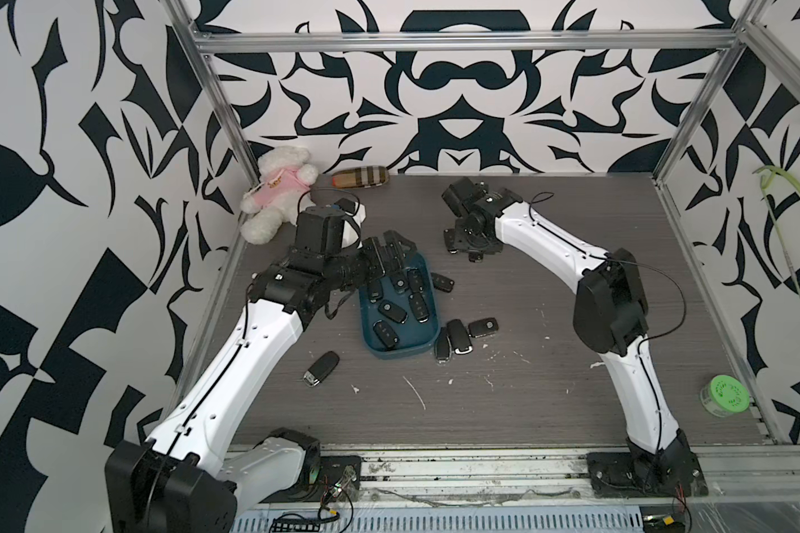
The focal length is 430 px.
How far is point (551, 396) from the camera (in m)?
0.851
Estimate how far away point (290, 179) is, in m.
1.088
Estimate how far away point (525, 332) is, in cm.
93.5
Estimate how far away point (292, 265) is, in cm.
58.9
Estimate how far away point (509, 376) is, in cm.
88.0
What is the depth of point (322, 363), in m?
0.878
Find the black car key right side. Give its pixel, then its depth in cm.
(418, 300), 96.0 cm
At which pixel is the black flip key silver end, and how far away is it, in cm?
(442, 351), 89.5 cm
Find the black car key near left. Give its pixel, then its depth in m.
(325, 367), 0.870 m
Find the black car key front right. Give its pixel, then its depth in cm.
(487, 327), 92.4 cm
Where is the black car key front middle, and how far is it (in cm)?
(462, 343), 90.2 cm
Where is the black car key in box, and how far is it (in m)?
(416, 287), 0.980 m
